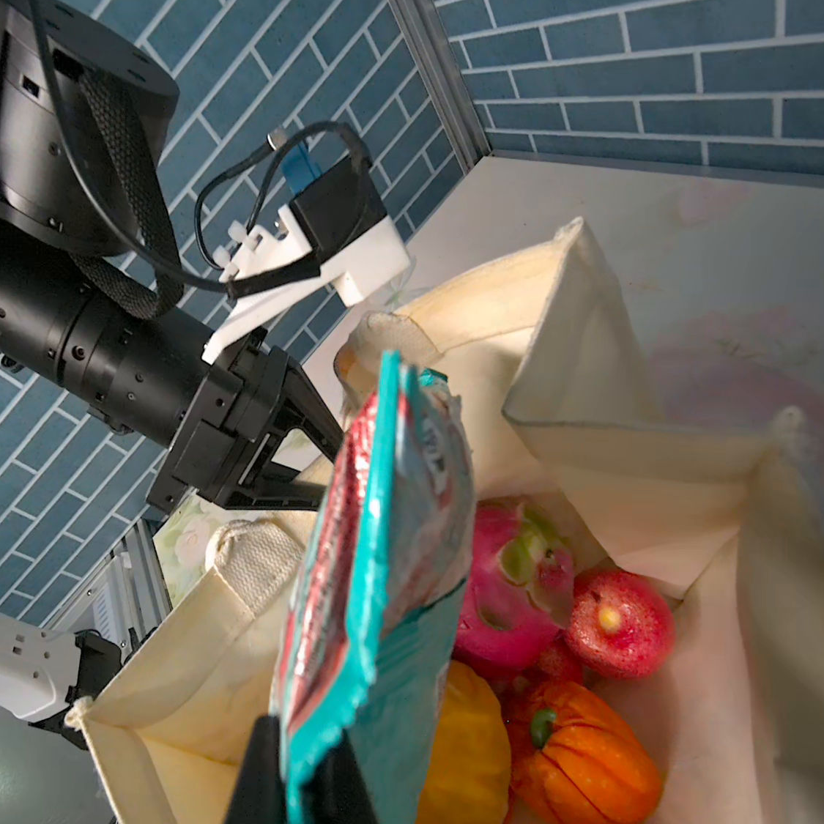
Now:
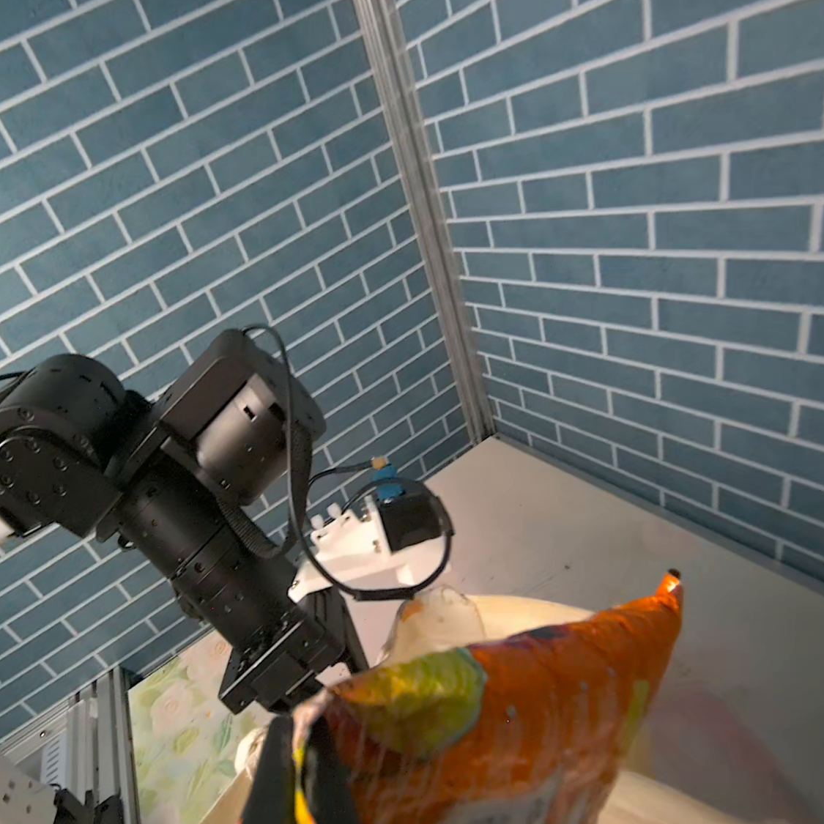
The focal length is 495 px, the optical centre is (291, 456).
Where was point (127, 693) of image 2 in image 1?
[153, 539]
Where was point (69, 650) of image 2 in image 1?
[87, 515]
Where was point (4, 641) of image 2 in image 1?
[19, 522]
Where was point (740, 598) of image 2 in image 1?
[808, 241]
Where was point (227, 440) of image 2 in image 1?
moved
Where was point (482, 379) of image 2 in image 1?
[462, 79]
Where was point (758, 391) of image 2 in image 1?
out of view
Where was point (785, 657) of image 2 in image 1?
out of view
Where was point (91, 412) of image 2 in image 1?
moved
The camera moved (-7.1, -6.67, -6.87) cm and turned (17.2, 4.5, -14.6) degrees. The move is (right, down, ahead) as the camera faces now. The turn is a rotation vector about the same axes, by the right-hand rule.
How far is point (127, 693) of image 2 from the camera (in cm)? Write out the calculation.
Match in image 1: (153, 539)
Lens distortion: small, but non-square pixels can throw off triangulation
Estimated depth ≈ 75.8 cm
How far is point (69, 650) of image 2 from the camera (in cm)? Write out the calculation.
Match in image 1: (87, 515)
Lens distortion: small, but non-square pixels can throw off triangulation
Estimated depth ≈ 75.2 cm
